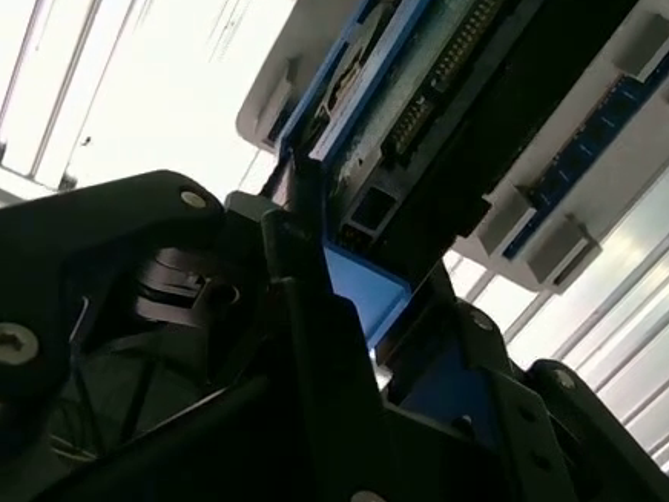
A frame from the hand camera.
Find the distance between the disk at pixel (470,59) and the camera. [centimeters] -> approximately 11.6 cm
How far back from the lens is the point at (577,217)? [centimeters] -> approximately 34.4 cm
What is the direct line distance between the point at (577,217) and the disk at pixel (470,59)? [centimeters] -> approximately 25.4 cm
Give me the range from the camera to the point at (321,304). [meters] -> approximately 0.093 m
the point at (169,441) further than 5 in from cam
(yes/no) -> no
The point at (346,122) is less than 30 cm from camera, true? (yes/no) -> yes
